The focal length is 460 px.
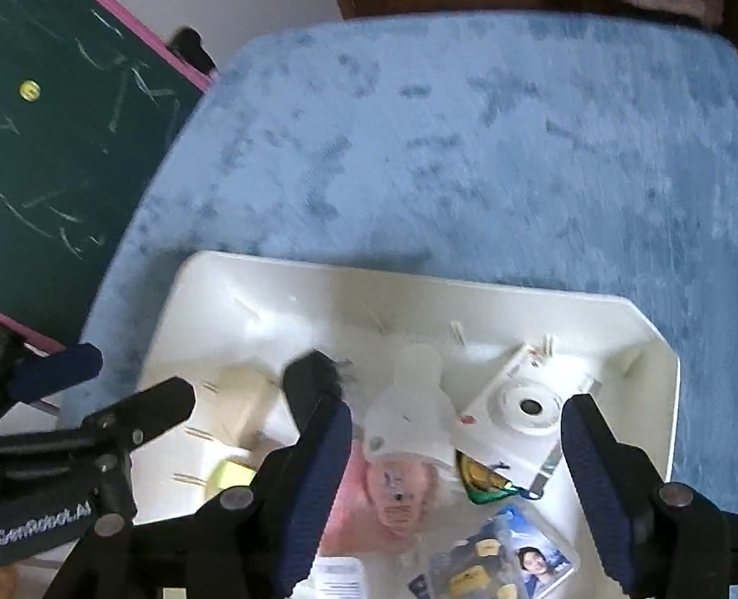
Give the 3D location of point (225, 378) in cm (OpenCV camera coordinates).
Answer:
(-11.1, 6.0, 34.2)

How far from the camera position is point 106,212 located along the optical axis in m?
0.60

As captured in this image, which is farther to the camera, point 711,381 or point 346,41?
point 346,41

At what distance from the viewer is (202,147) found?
50.3 centimetres

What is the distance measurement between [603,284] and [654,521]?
0.838 feet

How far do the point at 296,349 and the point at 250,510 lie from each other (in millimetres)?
269

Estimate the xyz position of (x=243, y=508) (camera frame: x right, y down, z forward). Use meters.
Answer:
(-0.025, 0.038, 0.078)

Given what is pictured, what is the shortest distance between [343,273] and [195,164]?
0.33m

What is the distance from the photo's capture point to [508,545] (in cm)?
19.8

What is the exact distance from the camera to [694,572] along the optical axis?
0.151 feet

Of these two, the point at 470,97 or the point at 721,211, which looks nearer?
the point at 721,211

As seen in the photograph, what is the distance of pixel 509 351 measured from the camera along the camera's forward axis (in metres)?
0.29

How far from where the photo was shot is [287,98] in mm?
488

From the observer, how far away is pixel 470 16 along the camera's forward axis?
0.46 meters

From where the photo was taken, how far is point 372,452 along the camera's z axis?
0.26 metres

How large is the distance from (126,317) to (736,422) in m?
0.52

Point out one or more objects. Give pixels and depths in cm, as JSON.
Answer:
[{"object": "white bottle", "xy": [409, 409], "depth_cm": 26.5}, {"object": "card packet", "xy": [492, 572], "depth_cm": 18.7}]

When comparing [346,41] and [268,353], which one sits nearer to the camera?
[268,353]
